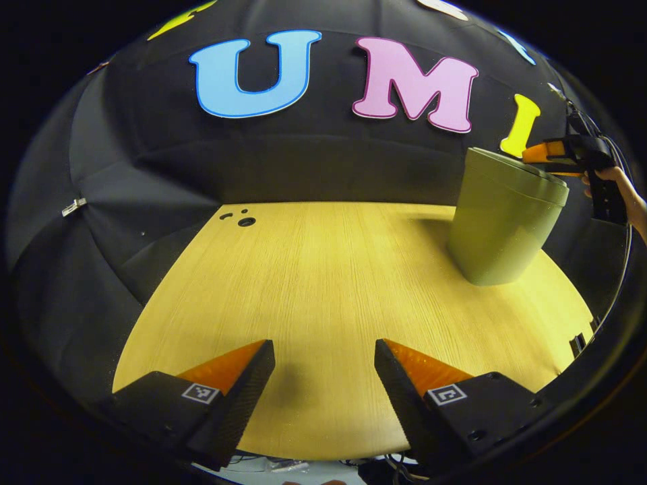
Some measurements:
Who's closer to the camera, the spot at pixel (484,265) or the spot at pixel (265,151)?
The spot at pixel (484,265)

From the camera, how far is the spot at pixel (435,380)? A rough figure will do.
0.08 m

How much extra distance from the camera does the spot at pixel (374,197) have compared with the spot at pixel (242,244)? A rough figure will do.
0.13 m

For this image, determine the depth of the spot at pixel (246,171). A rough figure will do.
0.59 m

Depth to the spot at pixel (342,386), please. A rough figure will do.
0.23 m

